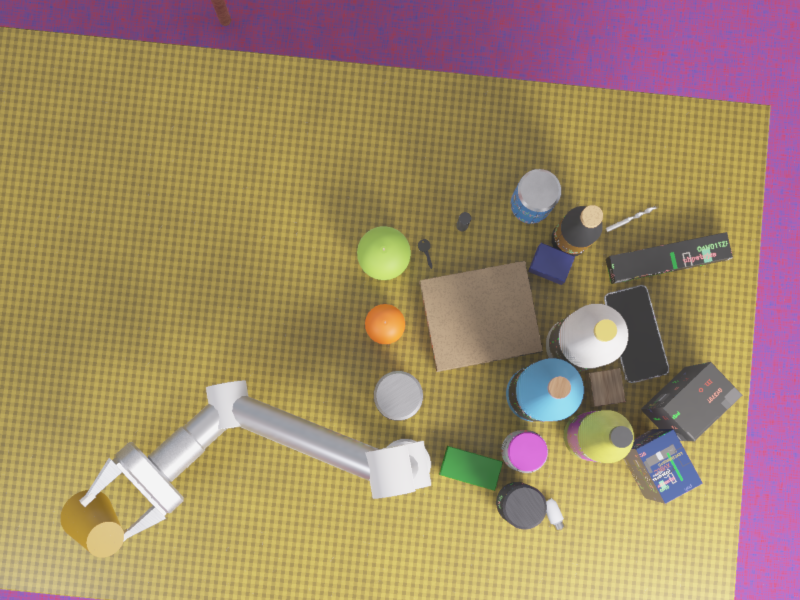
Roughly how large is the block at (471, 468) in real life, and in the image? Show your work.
Actual size ~ 8.8 cm
Edge pixels: (443, 460), (498, 476)
Apparent size = sqrt((498 - 443)**2 + (476 - 460)**2) = 57 px
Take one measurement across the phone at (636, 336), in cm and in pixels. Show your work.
Actual size ~ 14.8 cm
Edge pixels: (624, 289), (648, 378)
Apparent size = sqrt((648 - 624)**2 + (378 - 289)**2) = 92 px
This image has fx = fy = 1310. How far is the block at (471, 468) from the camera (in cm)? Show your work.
Depth = focal length * actual size / apparent size = 1310 * 8.8 / 57 = 202.2 cm
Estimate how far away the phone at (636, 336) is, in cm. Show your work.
Depth = focal length * actual size / apparent size = 1310 * 14.8 / 92 = 210.7 cm
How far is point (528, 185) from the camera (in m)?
1.987
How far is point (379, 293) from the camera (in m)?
2.090
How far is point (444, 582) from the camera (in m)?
2.047
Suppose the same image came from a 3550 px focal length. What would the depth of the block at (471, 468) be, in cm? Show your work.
Depth = focal length * actual size / apparent size = 3550 * 8.8 / 57 = 548.1 cm
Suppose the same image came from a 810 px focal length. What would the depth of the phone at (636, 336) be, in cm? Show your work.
Depth = focal length * actual size / apparent size = 810 * 14.8 / 92 = 130.3 cm
